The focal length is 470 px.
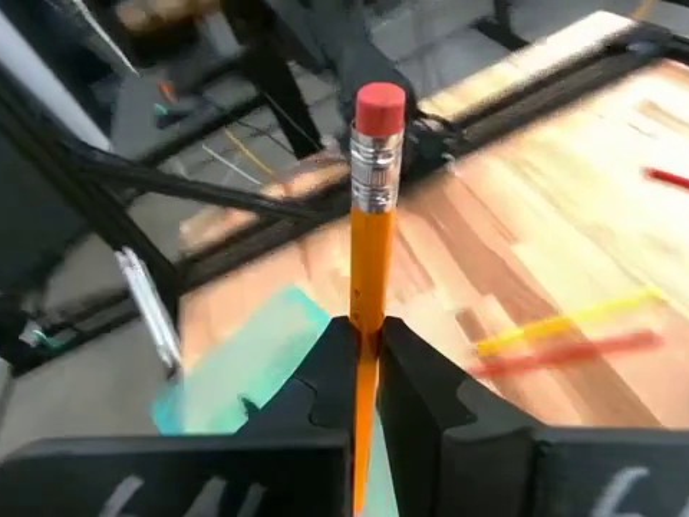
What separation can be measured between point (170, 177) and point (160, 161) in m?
0.44

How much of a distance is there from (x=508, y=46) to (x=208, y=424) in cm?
266.4

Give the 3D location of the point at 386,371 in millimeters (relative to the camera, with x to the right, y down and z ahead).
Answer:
(8, 21, 87)

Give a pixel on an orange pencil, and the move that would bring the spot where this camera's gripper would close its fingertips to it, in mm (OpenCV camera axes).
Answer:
(363, 244), offset (-2, -21, -24)

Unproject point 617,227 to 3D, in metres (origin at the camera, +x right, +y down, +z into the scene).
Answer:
(0.272, -0.031, 0.472)

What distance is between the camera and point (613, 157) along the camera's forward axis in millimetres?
539

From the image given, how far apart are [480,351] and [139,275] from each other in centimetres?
42.8

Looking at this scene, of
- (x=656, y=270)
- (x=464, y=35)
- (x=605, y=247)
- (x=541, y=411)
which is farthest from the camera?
(x=464, y=35)

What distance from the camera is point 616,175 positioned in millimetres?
520

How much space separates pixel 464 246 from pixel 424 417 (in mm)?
482

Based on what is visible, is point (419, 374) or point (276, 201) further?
point (276, 201)

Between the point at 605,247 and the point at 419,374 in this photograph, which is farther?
the point at 605,247

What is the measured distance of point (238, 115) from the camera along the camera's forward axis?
97.0cm

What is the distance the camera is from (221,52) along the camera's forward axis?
24.0cm

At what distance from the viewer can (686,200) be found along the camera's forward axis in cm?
46.5

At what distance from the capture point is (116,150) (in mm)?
1016

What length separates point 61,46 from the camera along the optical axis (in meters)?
3.11

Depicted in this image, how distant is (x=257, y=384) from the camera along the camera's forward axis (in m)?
0.50
